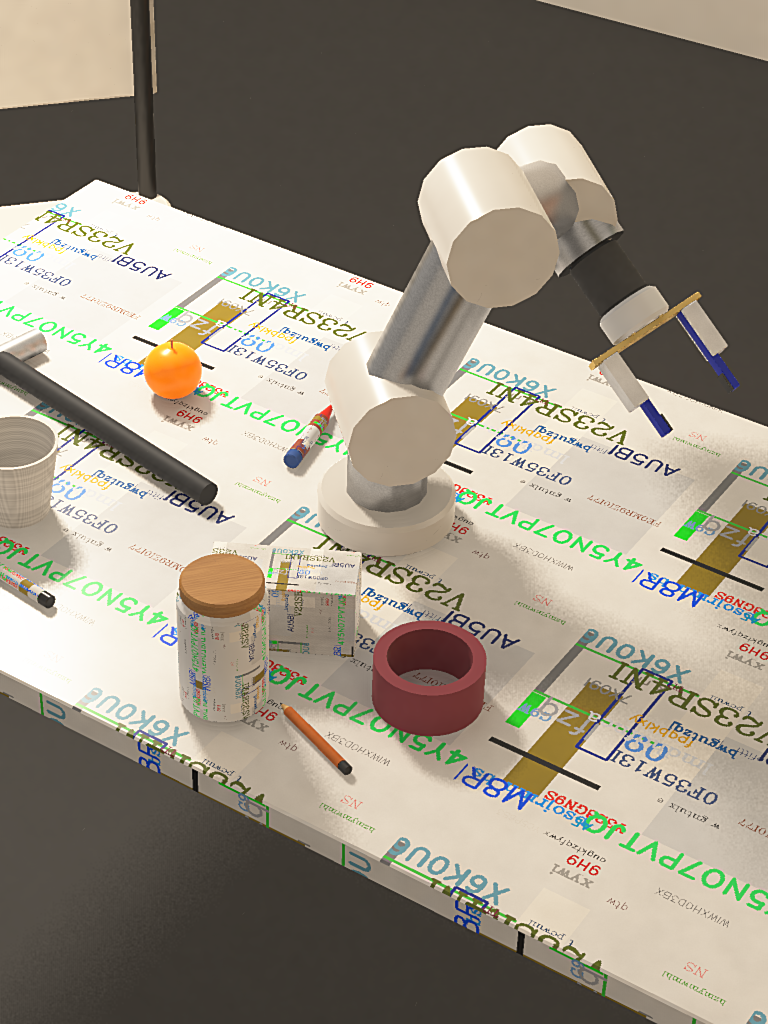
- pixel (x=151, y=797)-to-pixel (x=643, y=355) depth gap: 0.89 meters
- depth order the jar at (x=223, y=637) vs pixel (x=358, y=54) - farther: pixel (x=358, y=54)
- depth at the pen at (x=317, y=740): 1.93 meters
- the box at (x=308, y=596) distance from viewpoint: 1.99 meters
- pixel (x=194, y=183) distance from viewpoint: 4.35 meters
